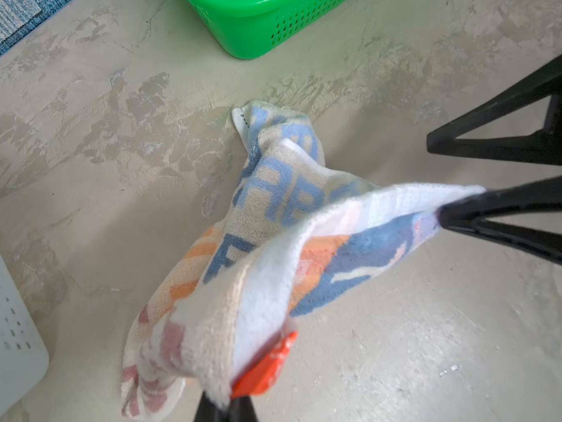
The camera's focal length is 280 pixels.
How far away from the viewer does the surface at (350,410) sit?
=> Looks like 238 millimetres.
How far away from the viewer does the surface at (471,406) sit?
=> Looks like 249 millimetres.
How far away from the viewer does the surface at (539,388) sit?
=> Looks like 257 millimetres.
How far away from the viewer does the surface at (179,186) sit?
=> Looks like 268 millimetres.
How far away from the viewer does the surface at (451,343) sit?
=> Looks like 259 millimetres.
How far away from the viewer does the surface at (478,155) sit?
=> Looks like 216 millimetres.
